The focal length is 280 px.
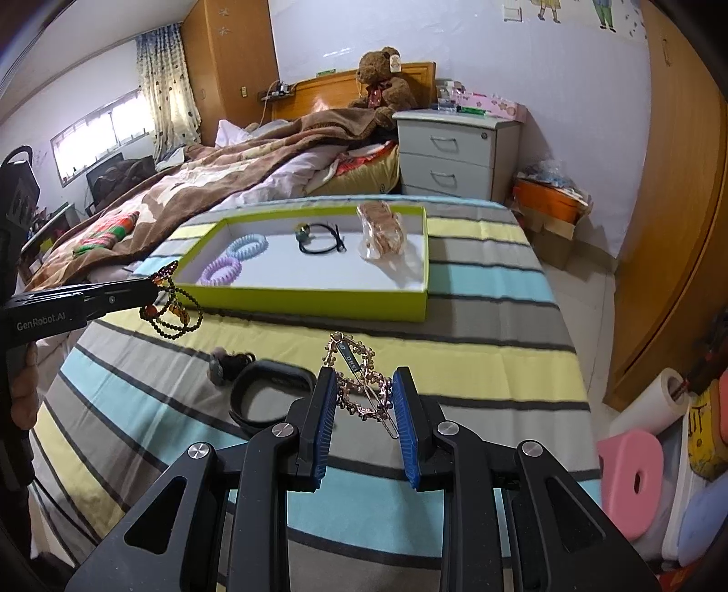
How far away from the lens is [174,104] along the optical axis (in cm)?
165.4

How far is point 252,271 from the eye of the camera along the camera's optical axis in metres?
0.295

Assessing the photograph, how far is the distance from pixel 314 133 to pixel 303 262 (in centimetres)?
91.7

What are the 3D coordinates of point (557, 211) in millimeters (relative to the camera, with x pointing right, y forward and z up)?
(781, 876, 376)

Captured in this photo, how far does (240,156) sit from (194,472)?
4.698ft

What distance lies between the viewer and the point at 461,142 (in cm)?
79.4

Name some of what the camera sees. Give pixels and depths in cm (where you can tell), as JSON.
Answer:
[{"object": "small dark hair tie", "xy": [225, 364]}, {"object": "black wristband", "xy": [264, 392], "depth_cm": 18.7}, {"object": "lime-green tray", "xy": [319, 303], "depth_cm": 22.2}, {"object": "gold rhinestone hair clip", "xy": [360, 383], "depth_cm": 13.0}, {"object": "dark bead bracelet", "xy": [175, 310]}]

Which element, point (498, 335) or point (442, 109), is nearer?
point (498, 335)

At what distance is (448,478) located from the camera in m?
0.064

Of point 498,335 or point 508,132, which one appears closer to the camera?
point 498,335

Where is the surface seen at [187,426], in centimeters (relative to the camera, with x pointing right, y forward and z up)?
(-13.0, 16.5, -9.0)

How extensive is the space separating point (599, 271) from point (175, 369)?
152.8cm

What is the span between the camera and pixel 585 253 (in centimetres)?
103.0

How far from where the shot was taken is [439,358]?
193 millimetres

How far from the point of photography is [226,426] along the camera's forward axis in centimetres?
16.7

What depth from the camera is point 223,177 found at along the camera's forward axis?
2.983 feet

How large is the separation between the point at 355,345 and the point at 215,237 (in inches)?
11.90

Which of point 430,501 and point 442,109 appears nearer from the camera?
point 430,501
